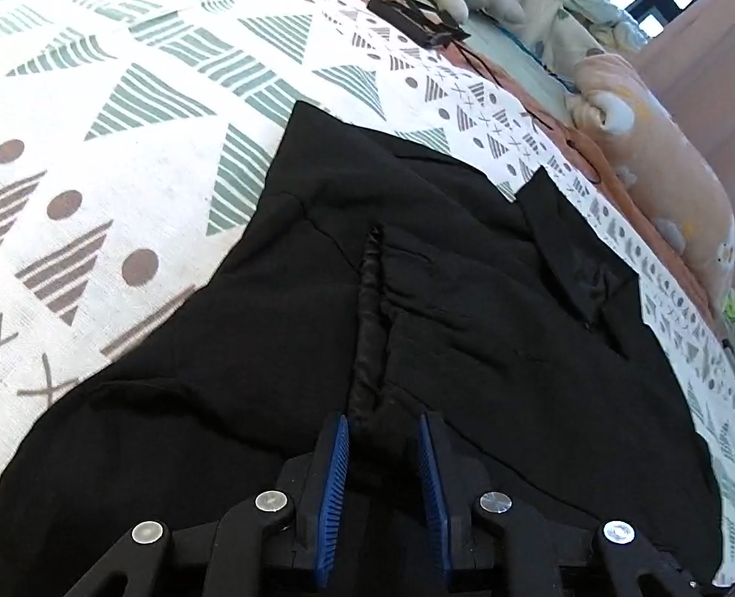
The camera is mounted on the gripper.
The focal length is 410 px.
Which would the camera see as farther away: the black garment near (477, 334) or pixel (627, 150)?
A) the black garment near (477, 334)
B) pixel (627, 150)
B
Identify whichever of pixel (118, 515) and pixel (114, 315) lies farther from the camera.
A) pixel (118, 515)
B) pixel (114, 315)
B
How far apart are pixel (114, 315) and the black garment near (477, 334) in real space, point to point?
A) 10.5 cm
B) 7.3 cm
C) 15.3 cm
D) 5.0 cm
C
